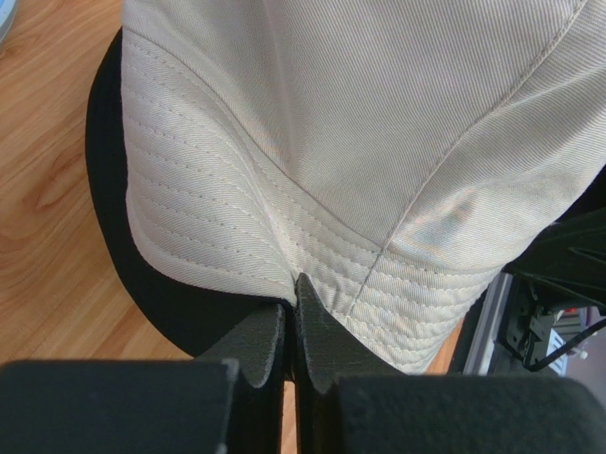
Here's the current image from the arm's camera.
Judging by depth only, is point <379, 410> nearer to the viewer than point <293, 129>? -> Yes.
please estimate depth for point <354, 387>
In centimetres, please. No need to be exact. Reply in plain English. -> Point <354, 387> sits about 3 cm away.
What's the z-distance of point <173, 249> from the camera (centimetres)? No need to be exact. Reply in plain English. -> I'd say 13 cm.
